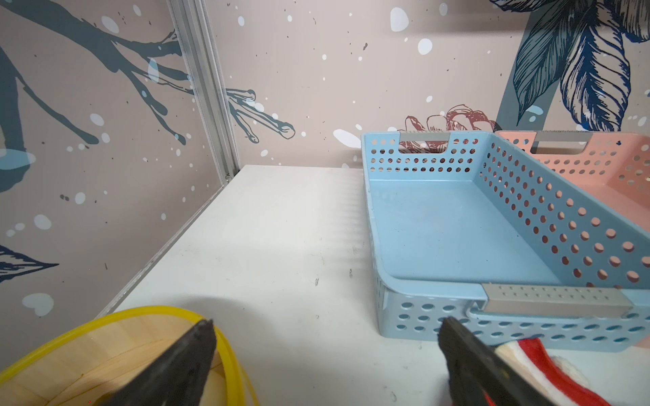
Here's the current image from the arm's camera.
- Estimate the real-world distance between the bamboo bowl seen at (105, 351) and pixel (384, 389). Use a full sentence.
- The vector from the bamboo bowl seen at (105, 351) to pixel (384, 389) has a length of 20.3 cm.
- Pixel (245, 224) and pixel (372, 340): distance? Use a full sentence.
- The straight-line distance between pixel (245, 224) and pixel (372, 340) is 22.2 cm.
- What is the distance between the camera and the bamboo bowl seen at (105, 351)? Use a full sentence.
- The scene depth at the bamboo bowl seen at (105, 351) is 16.0 cm.
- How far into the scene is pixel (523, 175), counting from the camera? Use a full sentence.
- The distance from the camera to pixel (523, 175) is 28.7 cm.
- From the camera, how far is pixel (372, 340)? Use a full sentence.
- The distance from the camera to pixel (372, 340) is 20.2 cm.
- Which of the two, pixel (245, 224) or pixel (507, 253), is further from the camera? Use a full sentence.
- Looking at pixel (245, 224) and pixel (507, 253), the one further back is pixel (245, 224).
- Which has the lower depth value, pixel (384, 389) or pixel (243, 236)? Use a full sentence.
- Comparing pixel (384, 389) and pixel (243, 236), the smaller distance from the camera belongs to pixel (384, 389).
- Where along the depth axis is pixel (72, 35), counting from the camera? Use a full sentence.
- The distance between the lens and pixel (72, 35) is 24.5 cm.
